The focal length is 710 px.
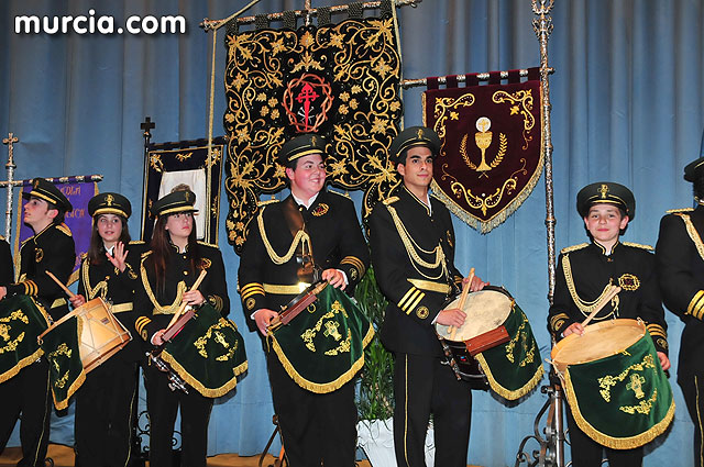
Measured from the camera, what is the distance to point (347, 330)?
3279 millimetres

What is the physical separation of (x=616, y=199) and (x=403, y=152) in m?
1.10

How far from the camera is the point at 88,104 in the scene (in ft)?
19.7

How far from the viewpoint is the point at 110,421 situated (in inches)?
165

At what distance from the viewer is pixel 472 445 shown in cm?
475

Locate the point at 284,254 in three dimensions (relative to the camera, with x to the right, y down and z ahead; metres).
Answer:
(-0.34, 0.11, 3.55)

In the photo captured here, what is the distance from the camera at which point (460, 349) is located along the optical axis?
10.2 ft

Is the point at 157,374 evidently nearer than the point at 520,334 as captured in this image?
No

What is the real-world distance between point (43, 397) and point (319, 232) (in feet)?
7.53

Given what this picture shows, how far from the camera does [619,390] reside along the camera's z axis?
293cm

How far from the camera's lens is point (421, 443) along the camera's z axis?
130 inches

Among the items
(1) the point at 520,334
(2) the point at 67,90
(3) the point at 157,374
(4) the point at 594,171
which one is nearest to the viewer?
(1) the point at 520,334

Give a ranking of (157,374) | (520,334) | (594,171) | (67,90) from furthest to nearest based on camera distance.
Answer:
(67,90) → (594,171) → (157,374) → (520,334)

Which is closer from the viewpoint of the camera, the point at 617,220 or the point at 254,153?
the point at 617,220

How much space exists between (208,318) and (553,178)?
2.48m

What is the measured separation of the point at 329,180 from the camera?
16.0 feet

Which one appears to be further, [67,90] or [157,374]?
[67,90]

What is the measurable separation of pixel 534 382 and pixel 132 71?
14.0 feet

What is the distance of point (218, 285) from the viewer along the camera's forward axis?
4.14 m

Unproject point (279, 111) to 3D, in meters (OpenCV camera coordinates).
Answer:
(-0.52, -0.88, 5.07)

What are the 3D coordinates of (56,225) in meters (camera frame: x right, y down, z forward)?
(-1.97, -0.05, 4.71)

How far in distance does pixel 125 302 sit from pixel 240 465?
152 cm

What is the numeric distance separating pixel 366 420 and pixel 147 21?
3731mm
